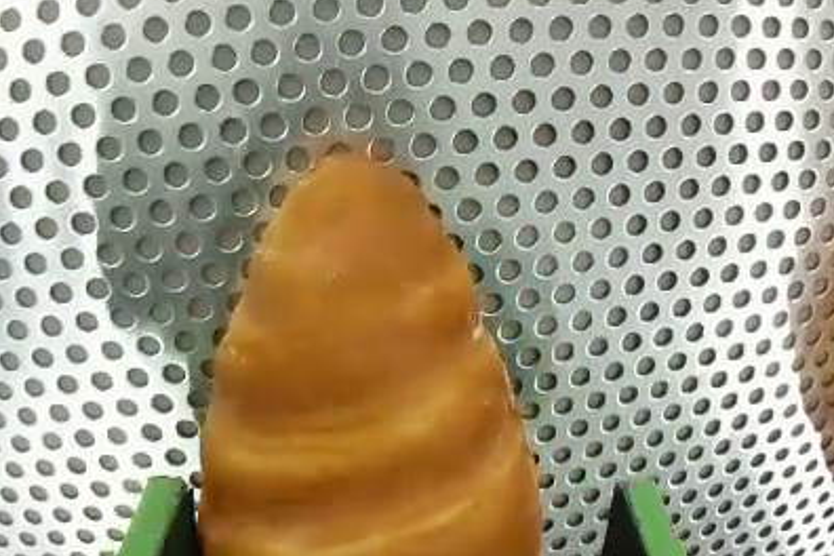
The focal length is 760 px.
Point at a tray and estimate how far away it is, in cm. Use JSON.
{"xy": [660, 17], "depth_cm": 14.2}
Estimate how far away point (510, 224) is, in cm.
15.5
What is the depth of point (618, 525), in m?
0.128
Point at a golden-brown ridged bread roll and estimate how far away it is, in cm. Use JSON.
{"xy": [369, 512], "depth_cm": 12.5}
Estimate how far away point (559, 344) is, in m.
0.168
